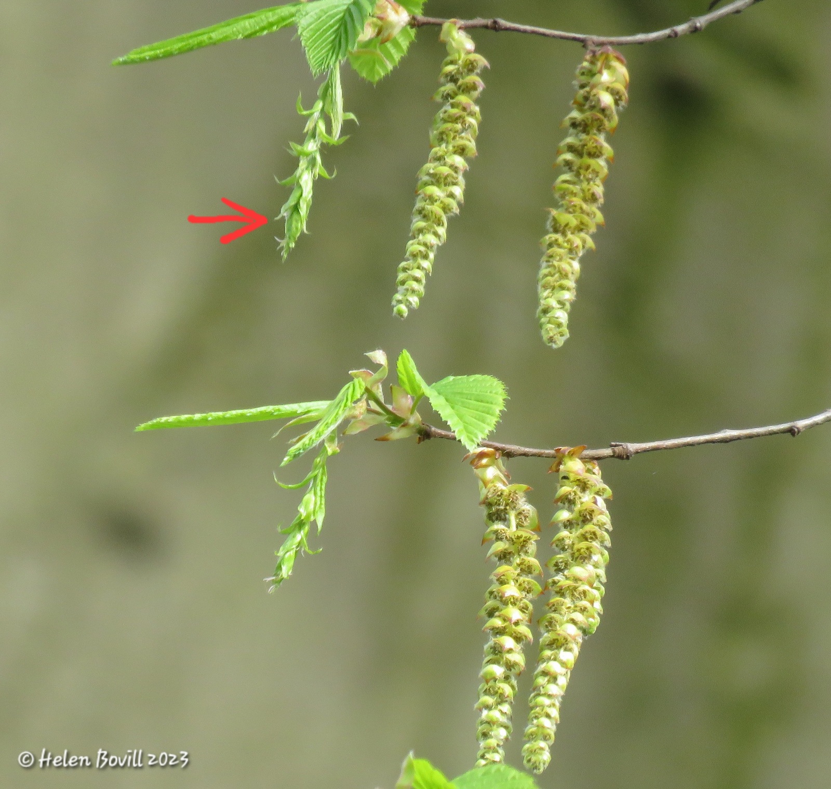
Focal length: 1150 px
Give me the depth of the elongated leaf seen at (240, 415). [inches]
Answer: Close to 6.3 inches.
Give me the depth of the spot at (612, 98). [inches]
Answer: Close to 6.8 inches.
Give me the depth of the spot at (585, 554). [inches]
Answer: Close to 6.3 inches.
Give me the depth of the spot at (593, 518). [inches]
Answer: Close to 6.4 inches.
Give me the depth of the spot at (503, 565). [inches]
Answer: Close to 6.3 inches.
